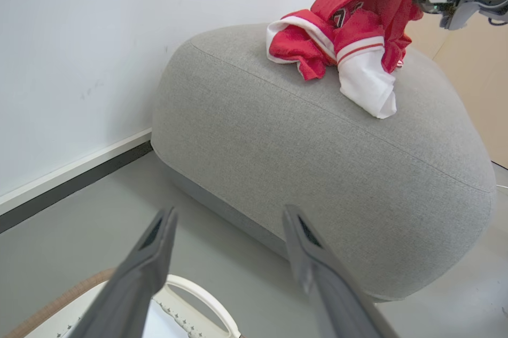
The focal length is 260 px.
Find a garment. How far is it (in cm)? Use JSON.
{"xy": [345, 33], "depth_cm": 34.1}
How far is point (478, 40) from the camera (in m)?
1.110
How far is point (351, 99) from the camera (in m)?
0.353
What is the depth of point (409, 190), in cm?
33.2
